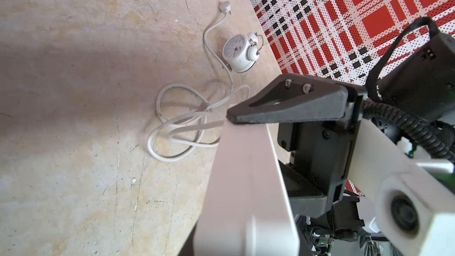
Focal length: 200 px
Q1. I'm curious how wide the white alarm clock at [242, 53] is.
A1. Around 4.0 in, I'd say.

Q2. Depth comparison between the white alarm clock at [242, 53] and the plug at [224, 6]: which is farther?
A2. The plug is the more distant one.

